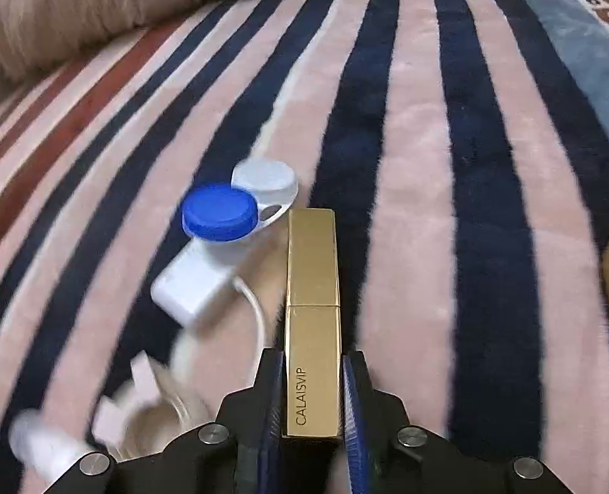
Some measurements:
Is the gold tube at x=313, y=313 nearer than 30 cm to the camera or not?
yes
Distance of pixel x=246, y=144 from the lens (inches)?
About 8.5 in from the camera.
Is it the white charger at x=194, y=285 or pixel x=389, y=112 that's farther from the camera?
Looks like pixel x=389, y=112.
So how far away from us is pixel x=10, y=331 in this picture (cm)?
About 17.7 cm.
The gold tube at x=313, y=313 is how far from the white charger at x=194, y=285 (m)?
Estimated: 0.052 m.
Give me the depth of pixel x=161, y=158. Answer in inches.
I'd estimate 9.1 in.
